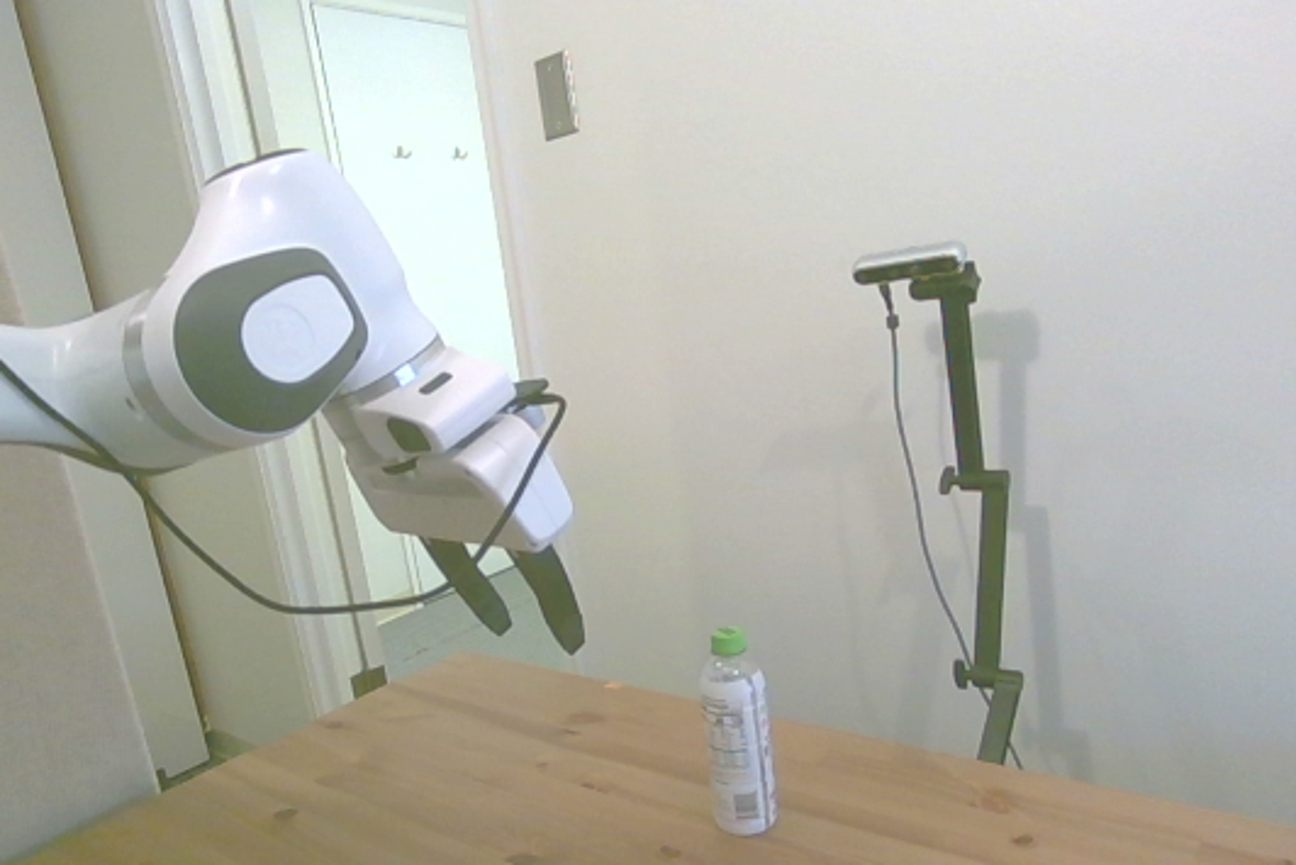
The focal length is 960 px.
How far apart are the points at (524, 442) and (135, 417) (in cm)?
21.2
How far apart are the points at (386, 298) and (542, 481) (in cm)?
13.8
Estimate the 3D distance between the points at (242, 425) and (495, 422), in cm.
14.0
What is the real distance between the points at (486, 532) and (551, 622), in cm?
8.0
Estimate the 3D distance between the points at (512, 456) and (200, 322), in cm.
17.7
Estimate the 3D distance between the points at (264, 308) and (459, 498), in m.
0.164
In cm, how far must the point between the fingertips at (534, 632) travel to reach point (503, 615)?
4.0
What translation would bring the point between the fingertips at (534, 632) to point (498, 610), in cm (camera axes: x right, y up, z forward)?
-2.9, 1.4, 2.6
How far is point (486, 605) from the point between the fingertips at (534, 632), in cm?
4.6
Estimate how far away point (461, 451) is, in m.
0.546
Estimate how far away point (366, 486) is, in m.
0.683
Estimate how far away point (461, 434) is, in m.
0.542
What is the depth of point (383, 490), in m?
0.669
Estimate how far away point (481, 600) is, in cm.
70.8
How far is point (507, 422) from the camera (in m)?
0.560
